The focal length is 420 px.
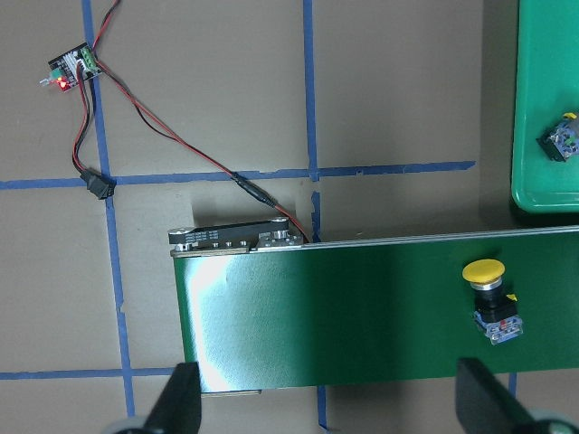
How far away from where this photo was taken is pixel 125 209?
0.488m

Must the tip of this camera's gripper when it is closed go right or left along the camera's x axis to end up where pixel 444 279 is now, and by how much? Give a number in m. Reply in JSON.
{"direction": "right", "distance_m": 0.143}

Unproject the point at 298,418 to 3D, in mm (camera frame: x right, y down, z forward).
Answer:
(8, 252, 530)

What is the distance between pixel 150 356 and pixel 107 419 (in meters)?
0.105

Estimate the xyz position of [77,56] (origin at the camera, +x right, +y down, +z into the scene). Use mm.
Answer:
(-232, -175, 452)

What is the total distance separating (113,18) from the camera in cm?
45.5

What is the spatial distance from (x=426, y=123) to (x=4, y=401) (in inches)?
24.41

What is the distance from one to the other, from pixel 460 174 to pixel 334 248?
181 millimetres

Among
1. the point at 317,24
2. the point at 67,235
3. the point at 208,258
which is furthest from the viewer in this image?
the point at 67,235

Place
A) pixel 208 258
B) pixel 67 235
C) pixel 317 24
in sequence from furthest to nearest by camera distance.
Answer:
pixel 67 235, pixel 317 24, pixel 208 258

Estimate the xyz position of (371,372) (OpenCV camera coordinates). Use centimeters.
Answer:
(8.3, 16.1, 43.9)

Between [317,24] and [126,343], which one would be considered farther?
[126,343]

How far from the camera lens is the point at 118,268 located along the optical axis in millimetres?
500

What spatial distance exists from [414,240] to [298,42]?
0.808 ft

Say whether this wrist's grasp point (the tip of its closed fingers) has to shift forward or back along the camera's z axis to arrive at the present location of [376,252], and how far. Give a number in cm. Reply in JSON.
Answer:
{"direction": "forward", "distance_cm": 26.2}

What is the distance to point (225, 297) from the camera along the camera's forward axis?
16.84 inches

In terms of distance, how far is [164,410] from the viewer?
4.49 inches

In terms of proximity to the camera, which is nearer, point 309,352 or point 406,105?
point 309,352

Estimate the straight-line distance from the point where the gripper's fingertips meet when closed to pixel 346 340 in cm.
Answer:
28.6

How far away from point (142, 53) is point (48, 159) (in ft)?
0.533

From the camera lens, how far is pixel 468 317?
0.433m

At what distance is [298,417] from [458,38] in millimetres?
486

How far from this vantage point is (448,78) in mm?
466

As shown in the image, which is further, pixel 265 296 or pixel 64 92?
pixel 64 92

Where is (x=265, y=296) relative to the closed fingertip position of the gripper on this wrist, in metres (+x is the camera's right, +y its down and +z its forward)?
(-0.039, 0.022, 0.268)

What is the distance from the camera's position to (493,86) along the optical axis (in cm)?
46.7

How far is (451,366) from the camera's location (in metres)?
0.440
